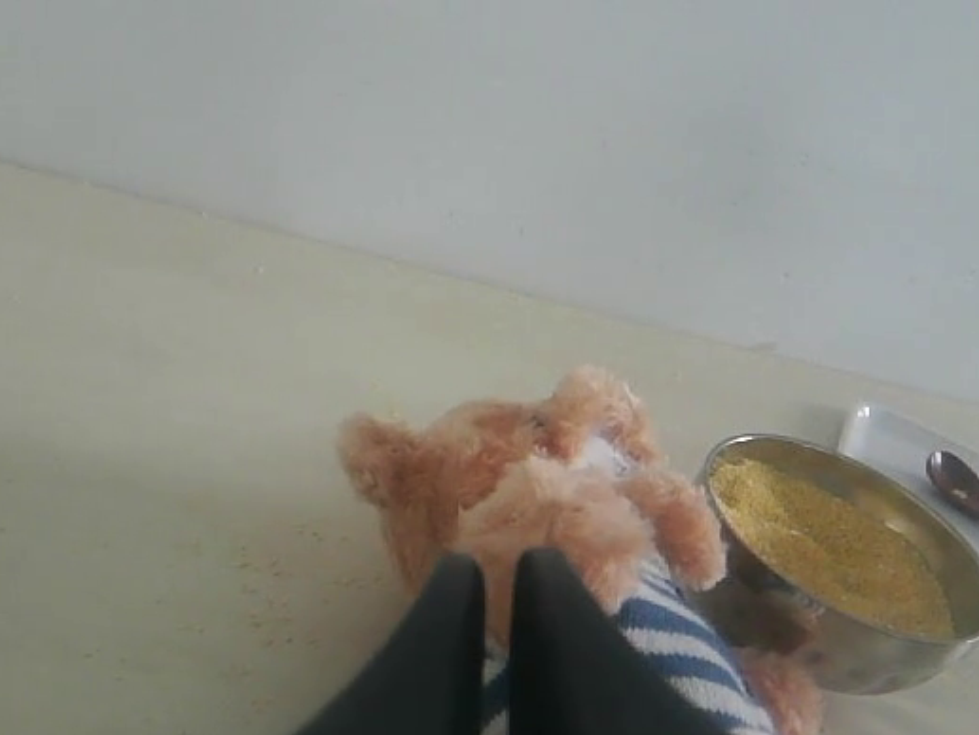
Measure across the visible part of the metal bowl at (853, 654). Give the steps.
Actual size ≈ 14.0 cm
Edge pixels: (750, 434), (938, 672)
Size in the image = √((938 - 750)² + (672 - 434)²) = 303 px
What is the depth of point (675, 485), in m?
0.316
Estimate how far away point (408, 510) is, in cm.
33.2
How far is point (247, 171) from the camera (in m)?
0.641
